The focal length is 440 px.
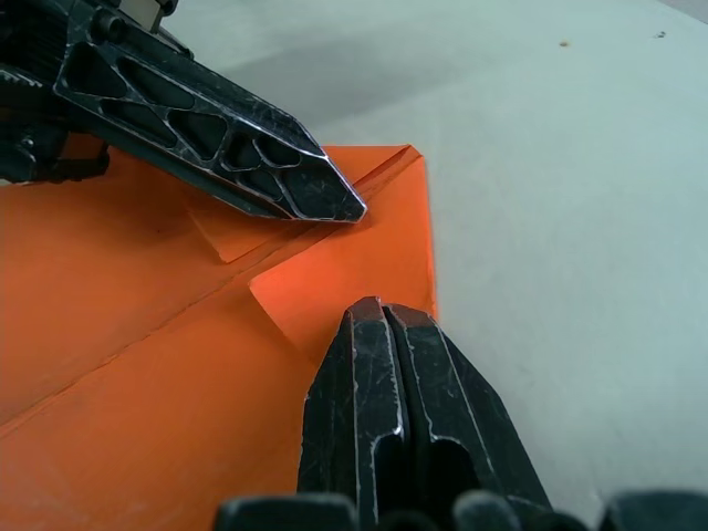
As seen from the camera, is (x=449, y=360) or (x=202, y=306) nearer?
(x=449, y=360)

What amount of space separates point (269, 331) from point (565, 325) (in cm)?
7.3

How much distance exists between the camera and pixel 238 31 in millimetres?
184

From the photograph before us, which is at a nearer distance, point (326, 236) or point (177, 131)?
point (177, 131)

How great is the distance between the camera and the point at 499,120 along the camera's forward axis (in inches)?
5.76

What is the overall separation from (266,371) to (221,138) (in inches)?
2.15

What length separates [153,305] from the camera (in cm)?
11.1

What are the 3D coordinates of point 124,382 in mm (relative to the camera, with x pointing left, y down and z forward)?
(54, 28, 101)

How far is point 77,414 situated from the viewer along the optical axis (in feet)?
0.319

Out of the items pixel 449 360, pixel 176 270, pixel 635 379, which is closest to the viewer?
pixel 449 360

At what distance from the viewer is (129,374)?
102mm

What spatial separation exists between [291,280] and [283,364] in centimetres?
2.2

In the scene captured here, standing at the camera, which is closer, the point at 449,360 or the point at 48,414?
the point at 449,360

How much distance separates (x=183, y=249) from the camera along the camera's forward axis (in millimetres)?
119

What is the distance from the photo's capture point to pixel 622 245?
116 mm

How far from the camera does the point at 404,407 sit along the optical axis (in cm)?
6.2

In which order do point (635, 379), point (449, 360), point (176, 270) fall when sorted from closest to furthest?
point (449, 360)
point (635, 379)
point (176, 270)

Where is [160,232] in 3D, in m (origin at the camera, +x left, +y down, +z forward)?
(0.054, -0.009, 0.120)

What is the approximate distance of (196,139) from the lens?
98mm

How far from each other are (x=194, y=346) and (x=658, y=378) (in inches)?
4.26

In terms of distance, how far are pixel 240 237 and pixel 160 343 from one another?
0.035 meters

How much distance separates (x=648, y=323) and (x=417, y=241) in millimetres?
60

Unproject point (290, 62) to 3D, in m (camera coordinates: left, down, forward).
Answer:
(0.025, -0.082, 0.173)
